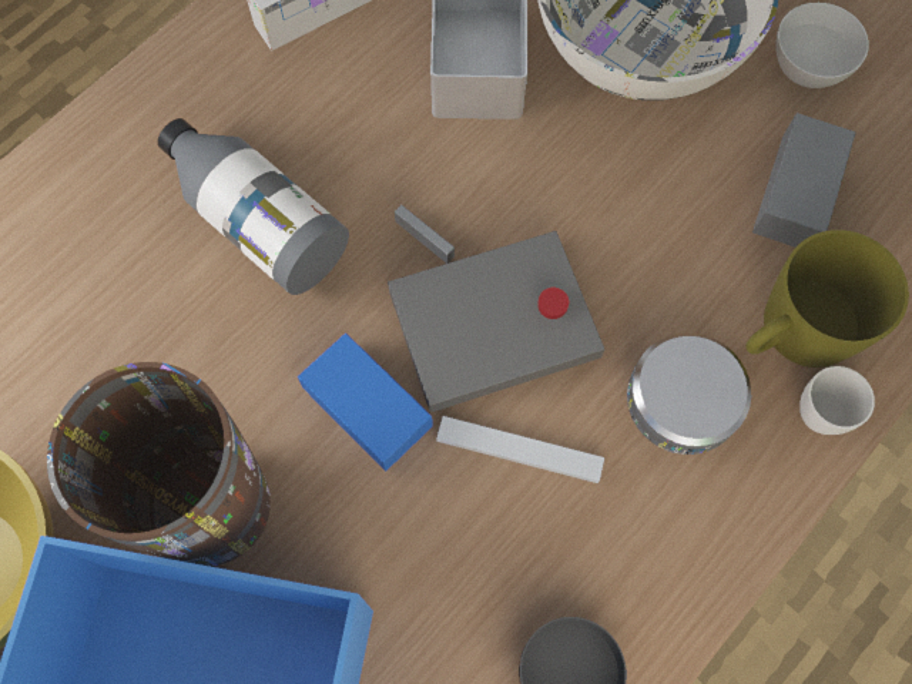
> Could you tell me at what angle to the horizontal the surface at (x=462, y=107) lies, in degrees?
approx. 90°
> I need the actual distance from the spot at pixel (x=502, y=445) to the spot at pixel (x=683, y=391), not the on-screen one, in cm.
approx. 13.5cm
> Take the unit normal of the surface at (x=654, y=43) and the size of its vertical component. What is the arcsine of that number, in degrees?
approx. 90°
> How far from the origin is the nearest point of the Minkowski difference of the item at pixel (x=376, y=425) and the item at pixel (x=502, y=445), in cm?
approx. 0.6cm
